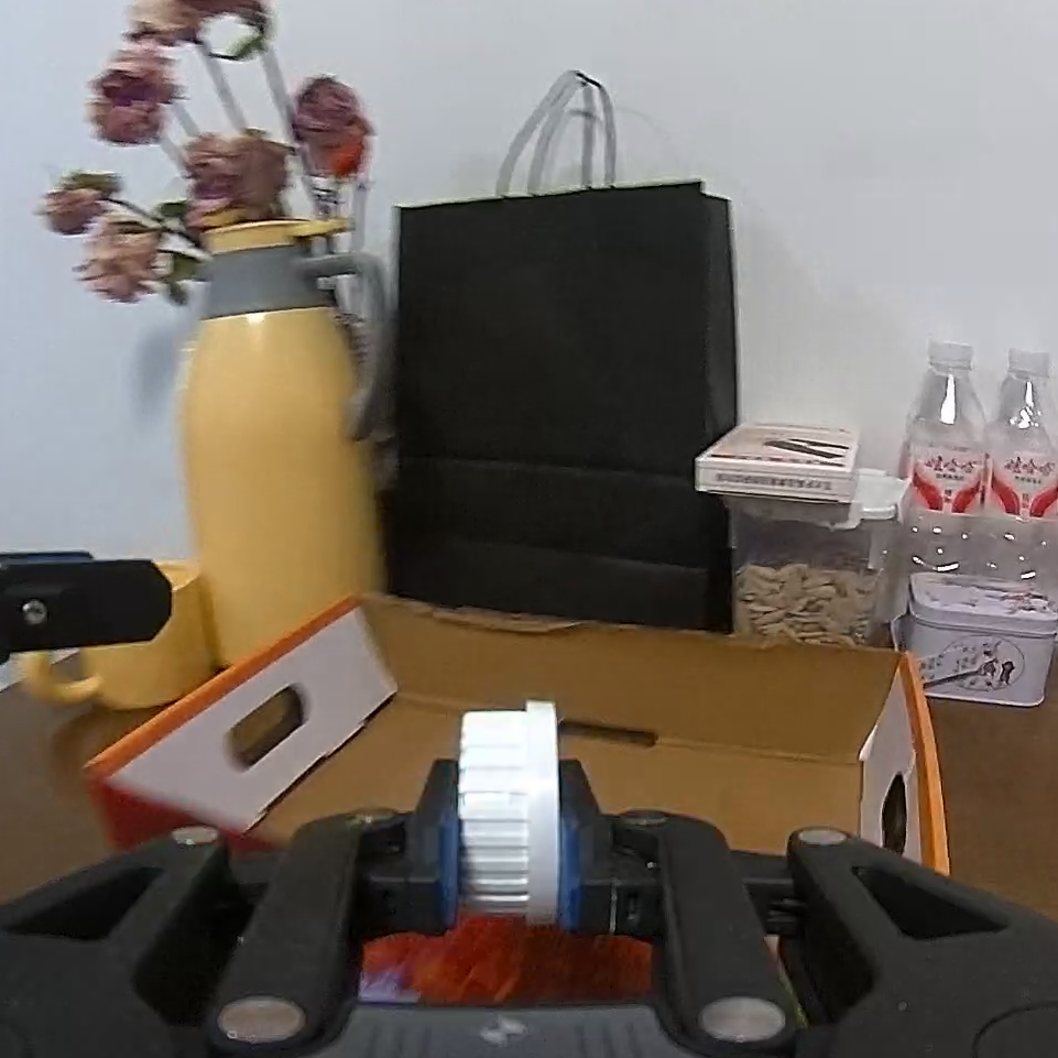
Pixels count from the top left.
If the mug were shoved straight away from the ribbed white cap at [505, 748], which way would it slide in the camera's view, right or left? left
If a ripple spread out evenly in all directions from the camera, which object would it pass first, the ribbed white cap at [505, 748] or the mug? the ribbed white cap
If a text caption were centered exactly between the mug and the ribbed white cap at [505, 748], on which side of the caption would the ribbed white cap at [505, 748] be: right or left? right
